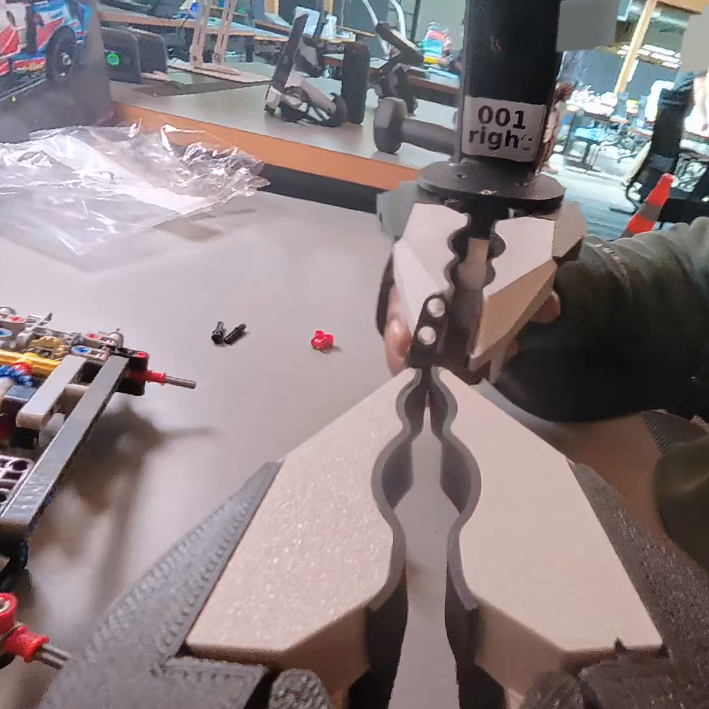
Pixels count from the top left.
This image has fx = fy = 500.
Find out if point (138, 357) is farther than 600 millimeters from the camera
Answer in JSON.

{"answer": false}

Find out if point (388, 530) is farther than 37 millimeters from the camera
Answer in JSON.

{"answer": true}

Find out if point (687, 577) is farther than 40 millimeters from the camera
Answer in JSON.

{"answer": true}

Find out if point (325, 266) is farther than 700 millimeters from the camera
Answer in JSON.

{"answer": false}

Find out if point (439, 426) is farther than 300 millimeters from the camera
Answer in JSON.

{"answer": false}

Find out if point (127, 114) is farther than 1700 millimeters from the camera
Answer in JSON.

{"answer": false}

